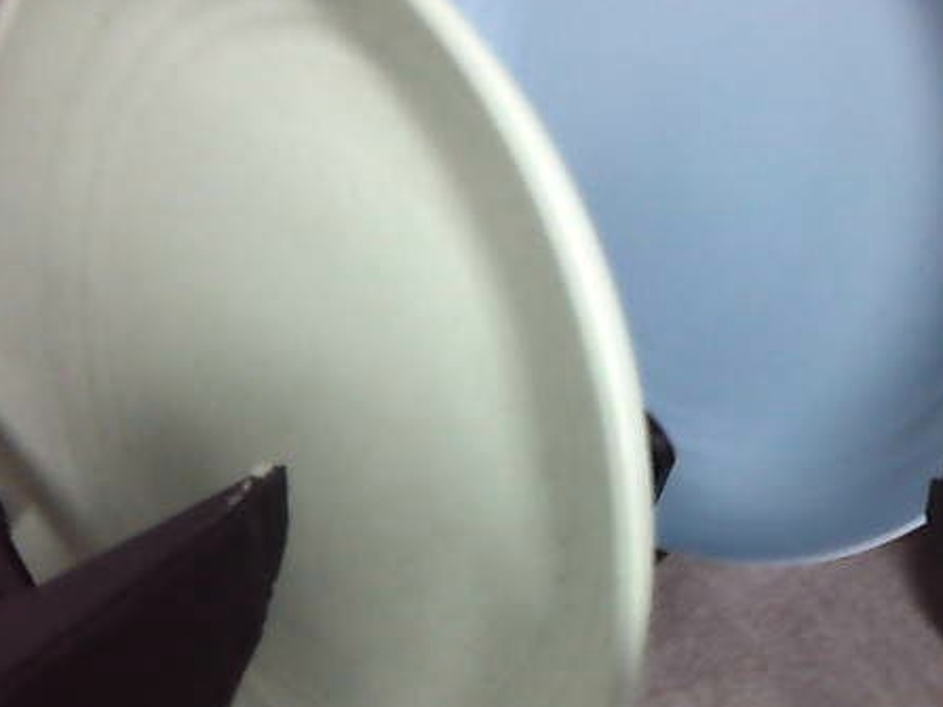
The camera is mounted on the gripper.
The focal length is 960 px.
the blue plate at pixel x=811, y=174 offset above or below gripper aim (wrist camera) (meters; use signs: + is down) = -0.020
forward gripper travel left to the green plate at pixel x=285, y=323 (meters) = 0.066
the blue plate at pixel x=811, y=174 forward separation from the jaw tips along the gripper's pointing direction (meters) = 0.109
